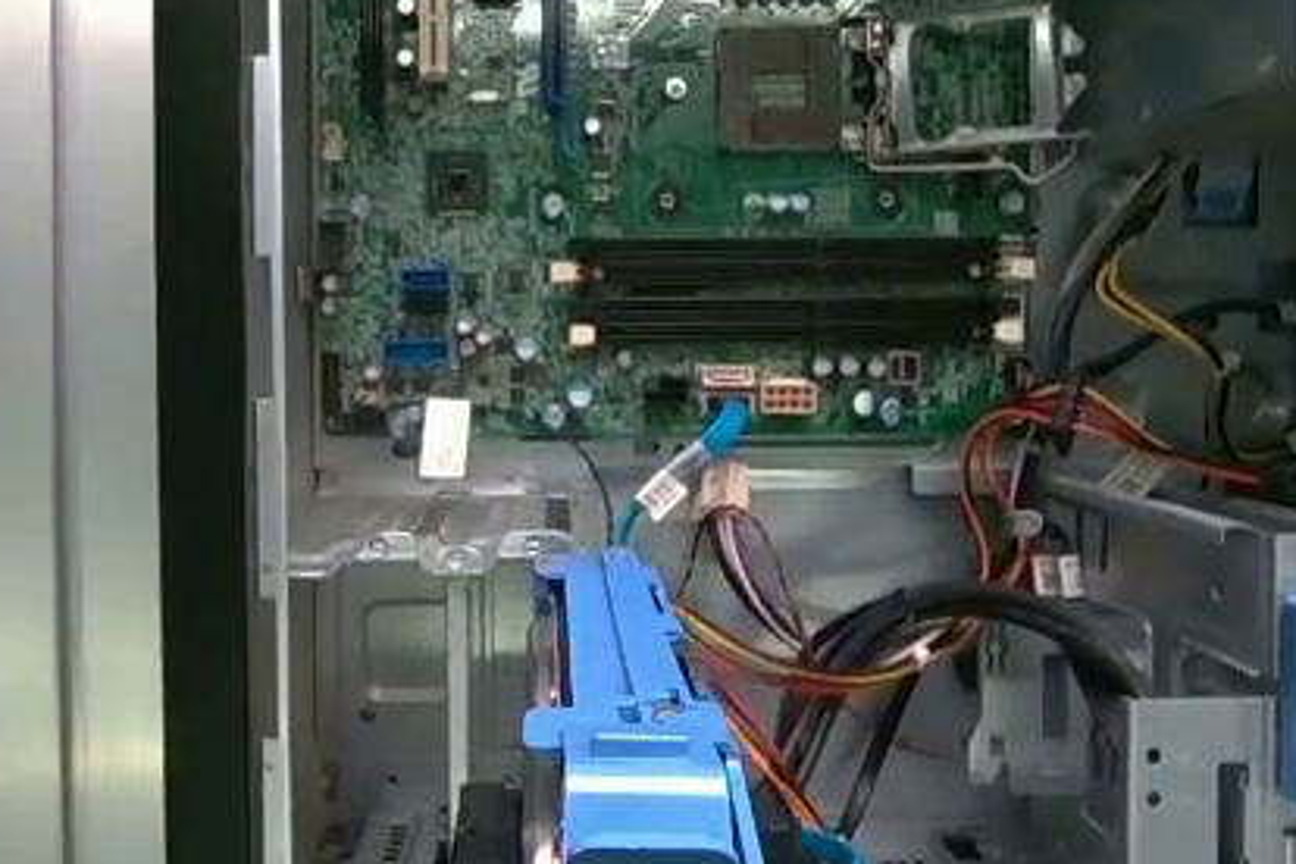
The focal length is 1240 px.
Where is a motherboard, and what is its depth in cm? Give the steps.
Position in the image: (687, 36)
Endpoints: (314, 84), (1059, 84)
Span in the image = 1059 - 314 = 745 px
Physical span ≈ 24.8 cm
Distance from the camera = focal length * physical span / span in the image = 1240 * 24.8 / 745 = 41.3 cm
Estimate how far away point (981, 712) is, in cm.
38.4
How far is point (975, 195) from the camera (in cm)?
42.4
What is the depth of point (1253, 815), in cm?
28.1
